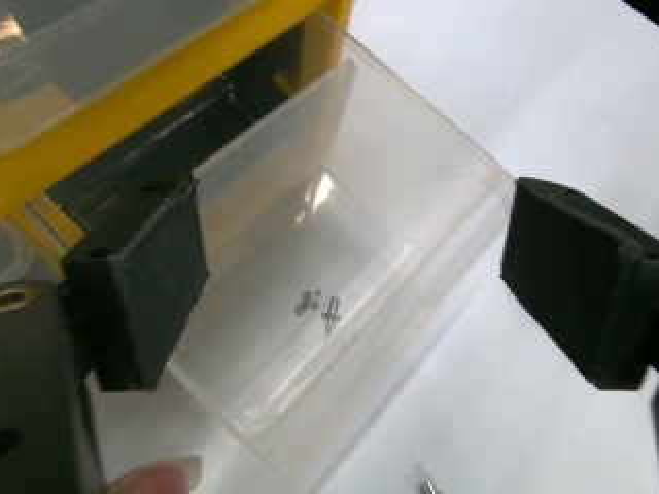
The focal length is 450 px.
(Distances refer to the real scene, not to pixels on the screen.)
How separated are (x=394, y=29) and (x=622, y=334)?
0.281 m

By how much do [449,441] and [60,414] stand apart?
19.9 cm

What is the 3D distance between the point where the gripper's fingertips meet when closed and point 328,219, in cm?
14.0

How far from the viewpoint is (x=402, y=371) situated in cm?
22.2

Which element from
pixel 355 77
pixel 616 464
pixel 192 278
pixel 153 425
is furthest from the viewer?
pixel 616 464

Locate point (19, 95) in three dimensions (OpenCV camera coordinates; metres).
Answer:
(-0.073, -0.036, 0.105)

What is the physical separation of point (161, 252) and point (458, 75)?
27.0 centimetres

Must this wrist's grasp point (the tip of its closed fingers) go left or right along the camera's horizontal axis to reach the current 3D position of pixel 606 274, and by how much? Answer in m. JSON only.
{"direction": "right", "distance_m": 0.045}

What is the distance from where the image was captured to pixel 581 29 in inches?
13.18

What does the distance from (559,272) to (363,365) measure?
14.3cm

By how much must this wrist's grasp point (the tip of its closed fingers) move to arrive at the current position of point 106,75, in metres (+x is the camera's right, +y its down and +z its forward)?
(-0.063, -0.040, 0.008)

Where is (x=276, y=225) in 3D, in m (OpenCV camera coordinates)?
(-0.028, -0.012, 0.242)

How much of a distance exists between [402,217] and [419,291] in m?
0.124

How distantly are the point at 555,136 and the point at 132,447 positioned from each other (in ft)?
0.984

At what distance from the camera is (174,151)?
22.8 centimetres

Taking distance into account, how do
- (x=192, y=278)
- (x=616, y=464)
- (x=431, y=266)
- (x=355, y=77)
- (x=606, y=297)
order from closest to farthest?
1. (x=606, y=297)
2. (x=192, y=278)
3. (x=431, y=266)
4. (x=355, y=77)
5. (x=616, y=464)

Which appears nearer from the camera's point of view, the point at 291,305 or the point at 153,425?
the point at 153,425

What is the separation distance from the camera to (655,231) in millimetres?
275

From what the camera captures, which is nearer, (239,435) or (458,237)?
(239,435)

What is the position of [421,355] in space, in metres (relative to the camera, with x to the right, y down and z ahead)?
(0.047, 0.055, 0.227)

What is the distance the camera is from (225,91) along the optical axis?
9.38 inches

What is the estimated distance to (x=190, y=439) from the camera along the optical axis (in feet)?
0.653

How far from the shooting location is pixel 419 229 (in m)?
0.253

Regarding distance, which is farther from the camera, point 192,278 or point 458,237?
point 458,237

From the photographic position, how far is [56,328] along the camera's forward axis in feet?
0.217

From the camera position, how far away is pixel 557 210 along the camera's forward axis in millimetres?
91

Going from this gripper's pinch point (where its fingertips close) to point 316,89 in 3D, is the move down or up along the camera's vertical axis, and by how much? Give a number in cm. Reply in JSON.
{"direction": "up", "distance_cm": 5.1}
